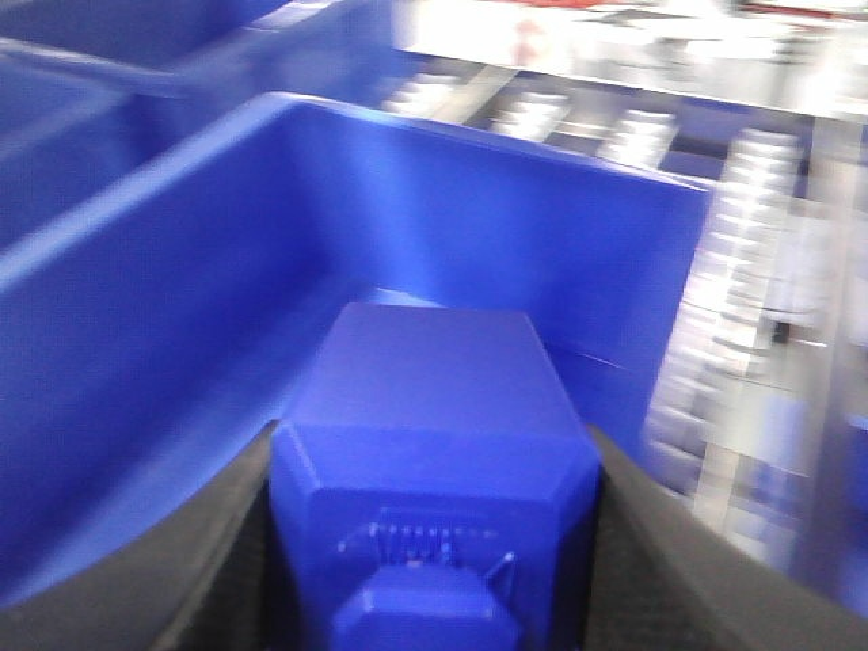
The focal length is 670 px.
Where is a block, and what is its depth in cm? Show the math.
Pixel: (434, 463)
Opposite edges: (270, 477), (600, 477)
Span in the image = 600 - 270 = 330 px
True span ~ 4.8 cm
Distance = focal length * true span / span in the image = 670 * 4.8 / 330 = 9.7 cm
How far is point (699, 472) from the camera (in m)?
0.470
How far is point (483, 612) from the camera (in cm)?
8.6
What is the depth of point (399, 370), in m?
0.118
